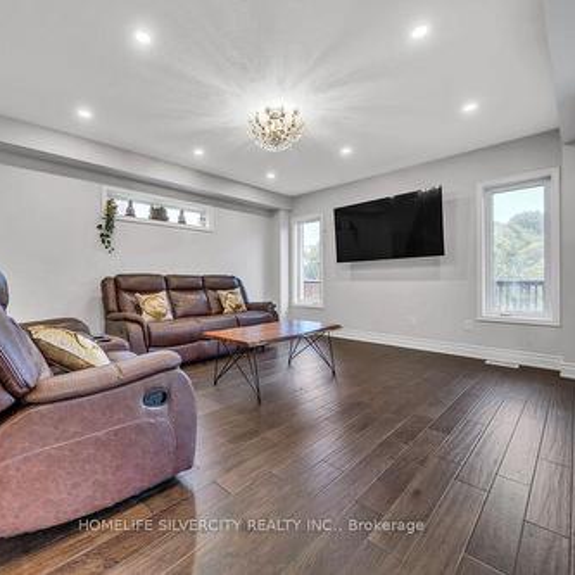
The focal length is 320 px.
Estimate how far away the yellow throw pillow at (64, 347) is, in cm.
155.8
